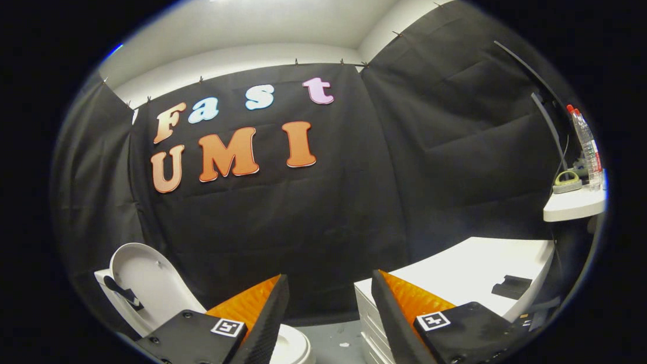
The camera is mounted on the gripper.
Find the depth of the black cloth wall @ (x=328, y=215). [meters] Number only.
1.163
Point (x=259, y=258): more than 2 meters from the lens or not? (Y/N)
N.
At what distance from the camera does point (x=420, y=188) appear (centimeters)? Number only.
114.9
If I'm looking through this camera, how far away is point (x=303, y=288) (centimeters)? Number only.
108.2
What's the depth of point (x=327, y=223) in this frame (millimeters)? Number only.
1157
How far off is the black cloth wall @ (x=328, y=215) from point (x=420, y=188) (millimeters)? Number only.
652
